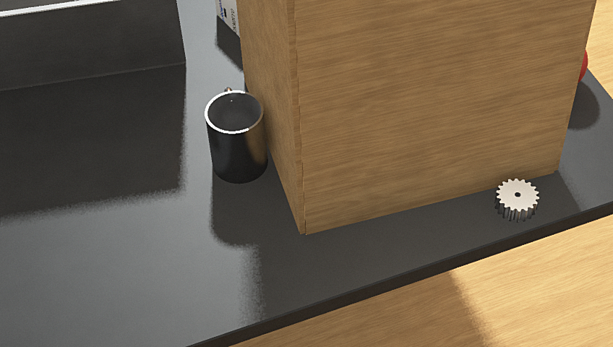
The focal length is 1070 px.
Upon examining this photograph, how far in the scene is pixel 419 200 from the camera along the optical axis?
1.366 m

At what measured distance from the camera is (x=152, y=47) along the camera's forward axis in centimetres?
150.0

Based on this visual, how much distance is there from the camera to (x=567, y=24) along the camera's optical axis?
1198 mm

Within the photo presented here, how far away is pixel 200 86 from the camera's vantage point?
153.0 cm

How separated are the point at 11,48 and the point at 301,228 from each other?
0.468 meters

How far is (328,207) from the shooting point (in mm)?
1323

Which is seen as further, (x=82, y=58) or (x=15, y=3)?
(x=15, y=3)

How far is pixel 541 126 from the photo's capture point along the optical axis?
4.342ft

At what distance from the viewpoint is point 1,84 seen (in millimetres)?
1519

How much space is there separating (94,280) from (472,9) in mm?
564

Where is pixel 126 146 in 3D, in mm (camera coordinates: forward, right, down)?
(1459, -247, -37)

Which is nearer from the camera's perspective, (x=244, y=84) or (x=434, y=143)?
(x=434, y=143)

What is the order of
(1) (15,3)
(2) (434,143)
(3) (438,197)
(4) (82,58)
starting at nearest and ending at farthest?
1. (2) (434,143)
2. (3) (438,197)
3. (4) (82,58)
4. (1) (15,3)

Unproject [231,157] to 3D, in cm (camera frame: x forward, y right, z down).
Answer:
(137.0, -9.6, -2.0)

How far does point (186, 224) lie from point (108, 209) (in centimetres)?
10.7

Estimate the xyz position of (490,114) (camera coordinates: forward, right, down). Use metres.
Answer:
(1.277, 0.220, -0.071)

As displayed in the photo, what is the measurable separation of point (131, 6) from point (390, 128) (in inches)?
15.63

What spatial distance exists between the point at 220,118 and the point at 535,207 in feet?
1.390

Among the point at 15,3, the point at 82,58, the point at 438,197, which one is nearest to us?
the point at 438,197

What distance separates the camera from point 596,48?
2867 millimetres

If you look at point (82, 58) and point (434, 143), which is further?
point (82, 58)

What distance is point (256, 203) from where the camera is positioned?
54.61 inches

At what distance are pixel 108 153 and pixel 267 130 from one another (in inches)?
8.79
